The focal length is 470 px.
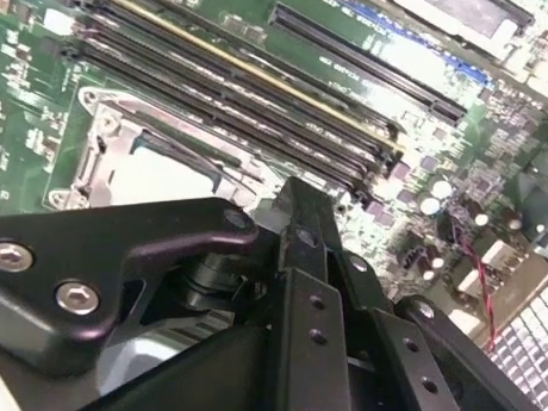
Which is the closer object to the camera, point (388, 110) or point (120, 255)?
point (120, 255)

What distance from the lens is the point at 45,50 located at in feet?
0.618

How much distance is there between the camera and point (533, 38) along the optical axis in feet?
0.639

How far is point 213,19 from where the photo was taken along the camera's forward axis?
0.198m

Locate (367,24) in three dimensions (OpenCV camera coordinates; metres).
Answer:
(0.038, -0.074, 0.196)

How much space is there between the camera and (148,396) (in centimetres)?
6.5

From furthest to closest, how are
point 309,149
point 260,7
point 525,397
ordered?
point 309,149 > point 260,7 > point 525,397

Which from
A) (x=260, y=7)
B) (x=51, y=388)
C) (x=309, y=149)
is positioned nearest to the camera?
(x=51, y=388)

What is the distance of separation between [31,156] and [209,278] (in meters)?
0.161

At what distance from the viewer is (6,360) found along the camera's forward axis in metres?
0.068

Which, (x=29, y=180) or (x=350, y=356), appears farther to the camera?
(x=29, y=180)

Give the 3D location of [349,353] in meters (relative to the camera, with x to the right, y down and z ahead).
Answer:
(0.017, 0.033, 0.102)

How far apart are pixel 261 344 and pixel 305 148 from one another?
0.472 ft

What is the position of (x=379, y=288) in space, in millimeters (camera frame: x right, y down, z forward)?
(27, 22, 121)

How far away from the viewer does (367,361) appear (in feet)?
0.317

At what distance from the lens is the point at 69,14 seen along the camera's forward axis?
186mm

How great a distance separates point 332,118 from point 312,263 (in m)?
0.112

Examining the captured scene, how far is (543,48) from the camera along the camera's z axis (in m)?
0.196

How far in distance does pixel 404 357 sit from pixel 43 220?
71 mm

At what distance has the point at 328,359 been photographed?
79 millimetres

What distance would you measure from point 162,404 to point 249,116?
0.161 metres

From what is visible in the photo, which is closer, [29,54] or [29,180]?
[29,54]

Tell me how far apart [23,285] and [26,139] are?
0.180 meters
